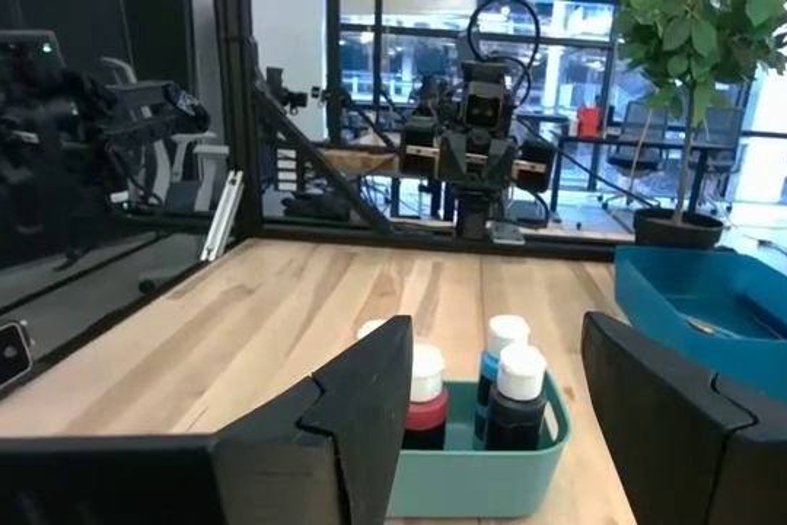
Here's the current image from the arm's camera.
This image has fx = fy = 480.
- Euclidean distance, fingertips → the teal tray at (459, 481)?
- Approximately 189 mm.
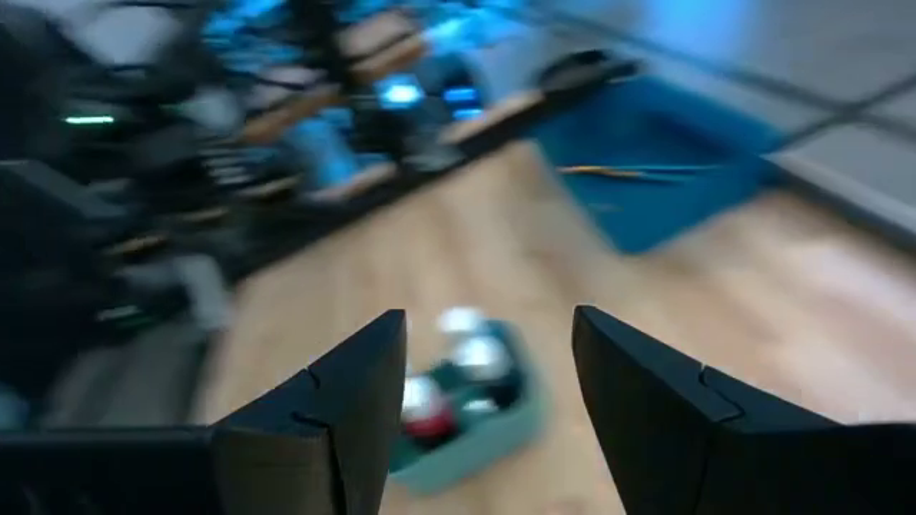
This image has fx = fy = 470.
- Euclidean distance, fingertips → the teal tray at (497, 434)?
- Approximately 282 mm.
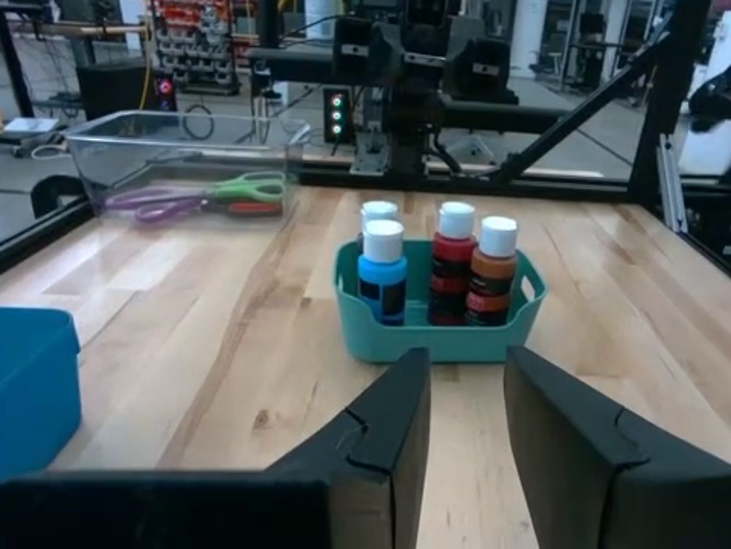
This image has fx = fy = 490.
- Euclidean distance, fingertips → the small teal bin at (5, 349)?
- Approximately 308 mm.
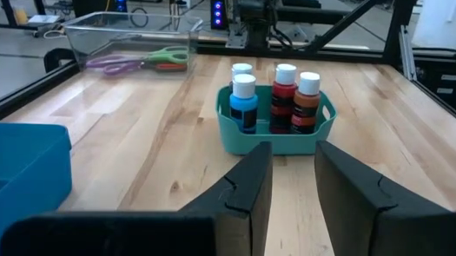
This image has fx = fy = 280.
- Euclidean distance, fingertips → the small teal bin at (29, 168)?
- Approximately 239 mm.
